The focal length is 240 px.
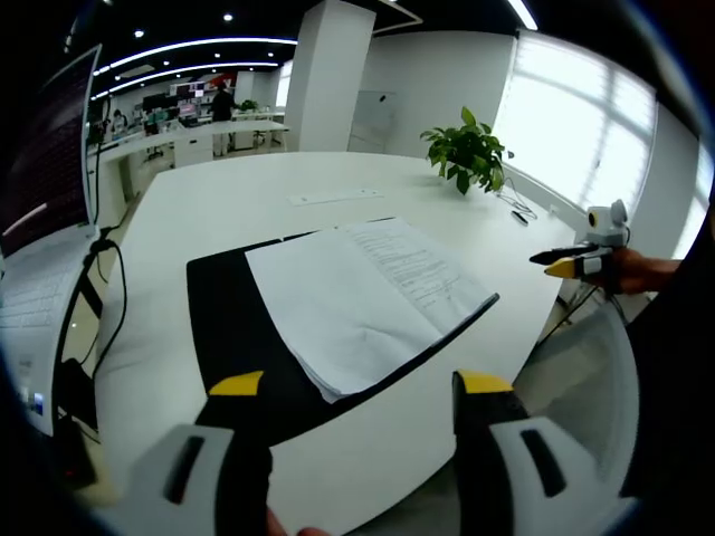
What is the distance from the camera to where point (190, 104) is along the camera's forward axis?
2.829 m

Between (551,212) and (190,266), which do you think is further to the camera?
(551,212)

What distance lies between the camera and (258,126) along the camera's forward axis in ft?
6.523

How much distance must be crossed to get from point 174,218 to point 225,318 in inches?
14.24

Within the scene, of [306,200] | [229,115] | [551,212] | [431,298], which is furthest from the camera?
[229,115]

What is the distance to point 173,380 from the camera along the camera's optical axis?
182 mm

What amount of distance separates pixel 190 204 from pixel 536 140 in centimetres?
276.4

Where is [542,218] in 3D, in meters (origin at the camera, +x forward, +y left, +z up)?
(1.135, -1.149, 0.313)

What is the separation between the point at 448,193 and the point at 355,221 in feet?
1.865

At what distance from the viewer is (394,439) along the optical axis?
0.633 feet

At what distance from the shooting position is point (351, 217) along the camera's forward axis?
54.9 centimetres

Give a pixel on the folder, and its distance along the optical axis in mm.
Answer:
(228, 325), 261 mm

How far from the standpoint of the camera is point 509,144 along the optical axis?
1.877 meters

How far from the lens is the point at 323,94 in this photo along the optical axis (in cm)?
225.0

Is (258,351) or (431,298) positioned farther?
(431,298)

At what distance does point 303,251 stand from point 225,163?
0.716 metres

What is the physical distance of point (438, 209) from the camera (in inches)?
28.34

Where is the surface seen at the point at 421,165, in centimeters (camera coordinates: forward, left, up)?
(128.8, -36.9, 61.4)
